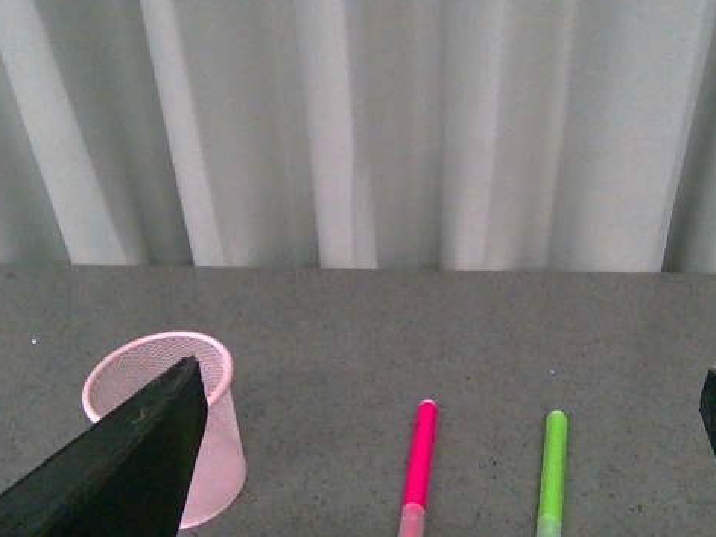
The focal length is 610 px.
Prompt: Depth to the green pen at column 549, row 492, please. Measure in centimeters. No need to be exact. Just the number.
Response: 39

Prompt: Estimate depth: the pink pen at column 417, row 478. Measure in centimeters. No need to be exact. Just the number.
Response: 41

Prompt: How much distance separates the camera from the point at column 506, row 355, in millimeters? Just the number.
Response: 530

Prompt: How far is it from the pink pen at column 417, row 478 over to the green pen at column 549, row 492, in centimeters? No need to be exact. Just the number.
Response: 9

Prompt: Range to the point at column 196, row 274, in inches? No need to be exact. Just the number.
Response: 26

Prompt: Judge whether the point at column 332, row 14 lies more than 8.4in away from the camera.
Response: yes

